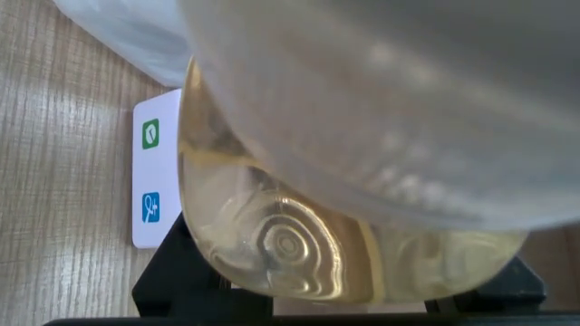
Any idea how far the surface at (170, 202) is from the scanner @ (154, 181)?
roughly 21 mm
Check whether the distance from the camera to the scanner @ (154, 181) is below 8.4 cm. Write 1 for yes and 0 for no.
0
